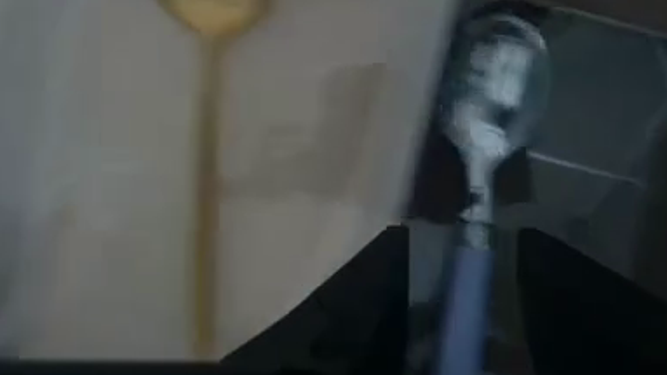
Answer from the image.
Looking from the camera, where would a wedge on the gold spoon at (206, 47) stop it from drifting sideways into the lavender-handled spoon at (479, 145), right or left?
right

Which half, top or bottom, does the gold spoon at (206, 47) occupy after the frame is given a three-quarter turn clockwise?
bottom

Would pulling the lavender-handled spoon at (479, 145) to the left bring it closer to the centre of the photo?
yes

